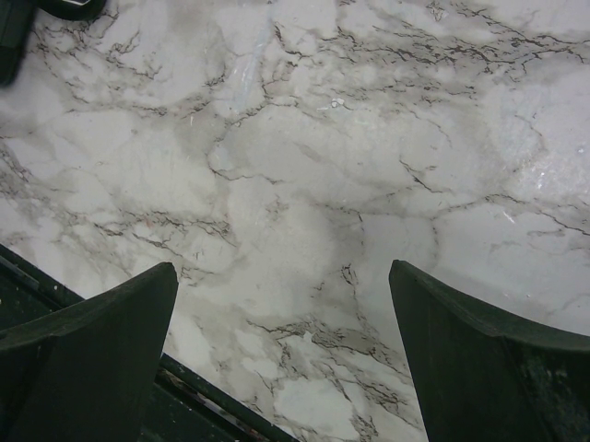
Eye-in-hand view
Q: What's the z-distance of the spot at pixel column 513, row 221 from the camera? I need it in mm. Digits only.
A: 186
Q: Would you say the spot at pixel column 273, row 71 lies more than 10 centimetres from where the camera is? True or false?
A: true
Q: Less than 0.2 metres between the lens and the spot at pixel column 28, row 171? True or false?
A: false
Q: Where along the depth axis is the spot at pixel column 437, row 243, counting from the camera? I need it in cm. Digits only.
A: 20
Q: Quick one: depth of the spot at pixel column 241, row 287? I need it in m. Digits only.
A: 0.25
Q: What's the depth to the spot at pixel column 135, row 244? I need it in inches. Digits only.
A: 11
